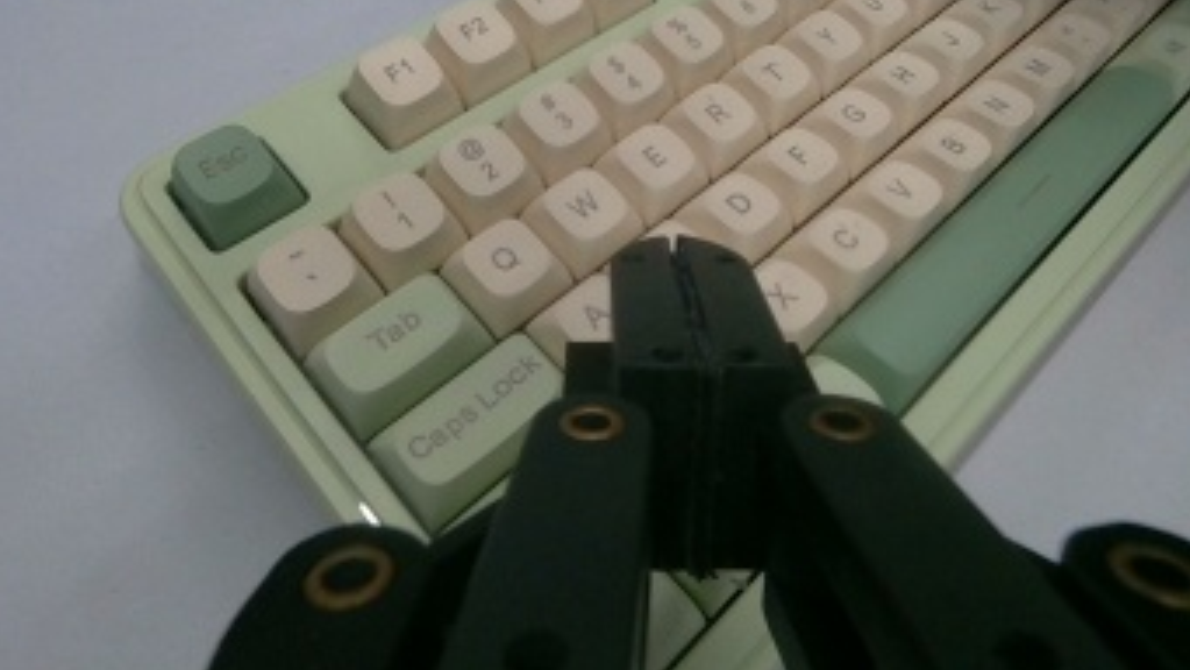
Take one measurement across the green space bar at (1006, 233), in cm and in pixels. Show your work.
True size ≈ 1.7 cm
Edges: (971, 198), (1035, 262)
Apparent size = √((1035 - 971)² + (262 - 198)²) = 91 px
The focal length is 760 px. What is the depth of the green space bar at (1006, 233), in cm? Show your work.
Distance = focal length · true size / apparent size = 760 · 1.7 / 91 = 14.2 cm
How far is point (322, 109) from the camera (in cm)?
15.7
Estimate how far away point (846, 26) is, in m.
0.178
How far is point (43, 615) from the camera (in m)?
0.129
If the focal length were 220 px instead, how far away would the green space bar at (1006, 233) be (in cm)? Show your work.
Distance = focal length · true size / apparent size = 220 · 1.7 / 91 = 4.1 cm
